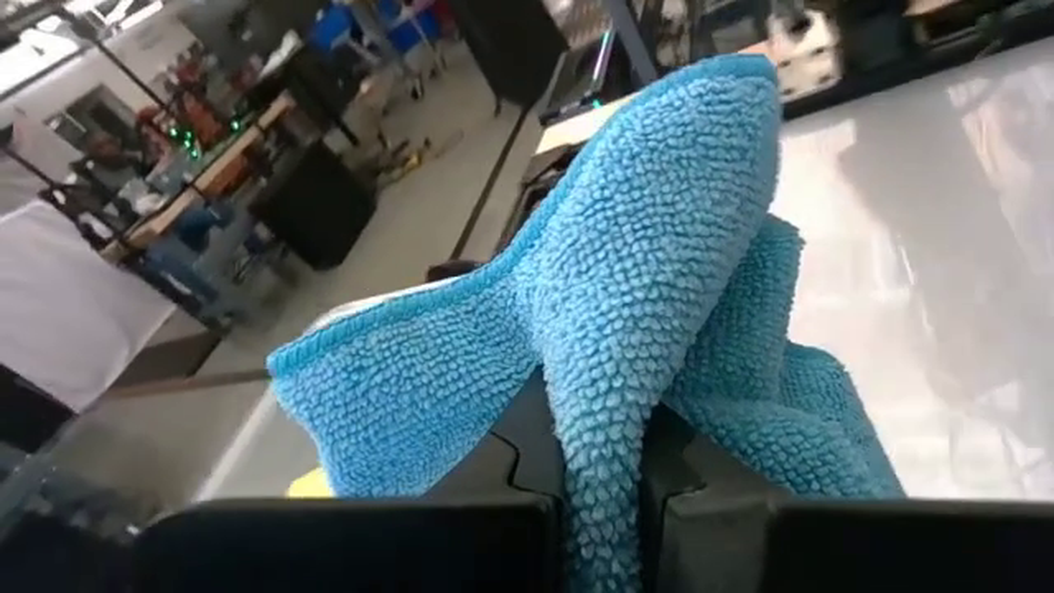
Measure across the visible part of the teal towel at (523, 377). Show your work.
True size ≈ 10.2 cm
Endpoints: (320, 450), (793, 281)
Size in pixels = √((793 − 320)² + (450 − 281)²) = 502 px
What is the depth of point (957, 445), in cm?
25.8
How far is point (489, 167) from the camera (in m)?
3.035
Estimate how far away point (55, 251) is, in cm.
338.6
